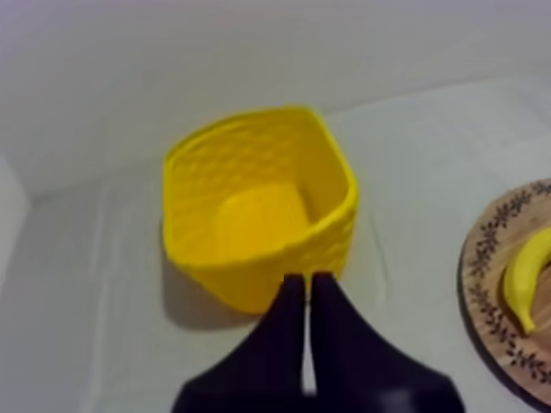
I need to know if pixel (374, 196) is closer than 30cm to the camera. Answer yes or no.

No

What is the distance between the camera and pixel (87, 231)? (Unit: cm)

About 62.8cm

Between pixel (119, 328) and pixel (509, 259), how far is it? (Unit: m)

About 0.461m

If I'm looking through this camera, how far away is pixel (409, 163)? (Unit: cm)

About 58.6cm

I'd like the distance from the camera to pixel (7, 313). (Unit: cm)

About 53.3cm

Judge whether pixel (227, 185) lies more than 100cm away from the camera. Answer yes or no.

No

